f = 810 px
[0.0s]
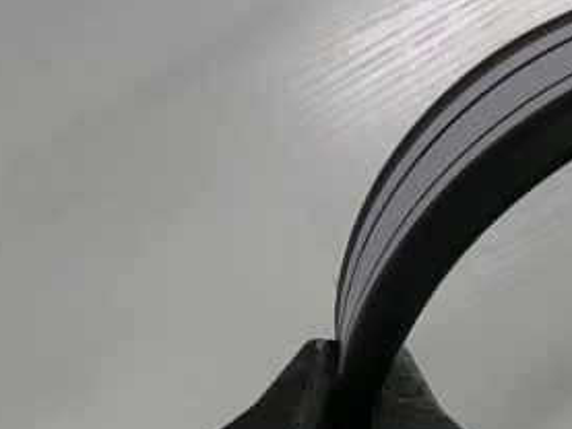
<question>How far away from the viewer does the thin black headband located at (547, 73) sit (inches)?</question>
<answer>4 inches from the camera.</answer>
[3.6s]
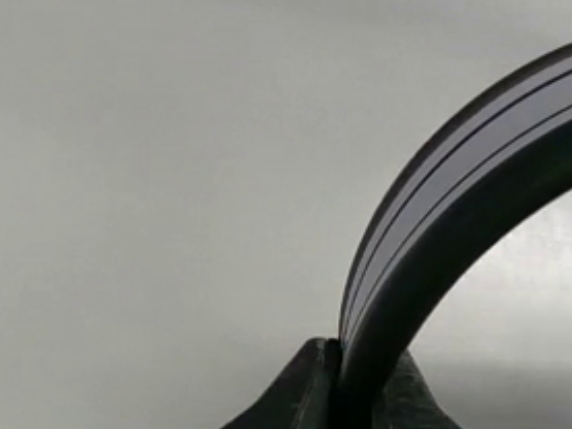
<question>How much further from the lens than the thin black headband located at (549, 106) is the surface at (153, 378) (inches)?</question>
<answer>It's 8 inches farther away.</answer>
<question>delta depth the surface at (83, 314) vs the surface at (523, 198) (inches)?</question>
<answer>Roughly 8 inches.</answer>
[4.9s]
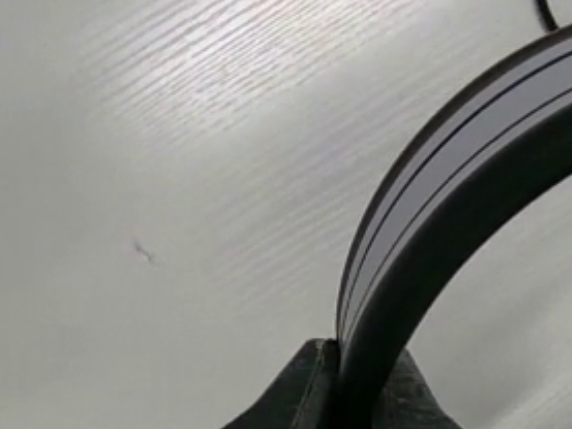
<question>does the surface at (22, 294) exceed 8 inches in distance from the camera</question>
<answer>yes</answer>
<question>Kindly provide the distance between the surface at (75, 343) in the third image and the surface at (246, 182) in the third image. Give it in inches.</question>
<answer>Somewhere around 4 inches.</answer>
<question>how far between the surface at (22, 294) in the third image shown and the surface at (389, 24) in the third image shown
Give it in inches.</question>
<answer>roughly 8 inches</answer>
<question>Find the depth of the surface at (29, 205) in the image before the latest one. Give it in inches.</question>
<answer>It's about 13 inches away.</answer>
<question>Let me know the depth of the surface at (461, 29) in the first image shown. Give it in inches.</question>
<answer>I'd say 14 inches.</answer>
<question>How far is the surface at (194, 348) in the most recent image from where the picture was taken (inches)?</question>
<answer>That's 13 inches.</answer>
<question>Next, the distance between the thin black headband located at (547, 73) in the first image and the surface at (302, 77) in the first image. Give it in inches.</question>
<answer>Straight line: 10 inches.</answer>
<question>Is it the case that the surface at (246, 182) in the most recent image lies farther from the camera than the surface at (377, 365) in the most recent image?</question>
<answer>yes</answer>
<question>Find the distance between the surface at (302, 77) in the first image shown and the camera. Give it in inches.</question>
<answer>Approximately 15 inches.</answer>
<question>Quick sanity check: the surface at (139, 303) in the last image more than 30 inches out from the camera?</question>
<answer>no</answer>
